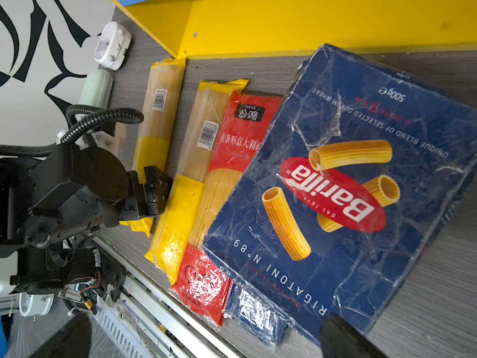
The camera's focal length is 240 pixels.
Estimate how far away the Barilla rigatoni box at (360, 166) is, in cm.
17.8
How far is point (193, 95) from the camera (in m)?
0.432
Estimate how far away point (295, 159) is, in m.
0.212
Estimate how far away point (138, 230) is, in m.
0.444
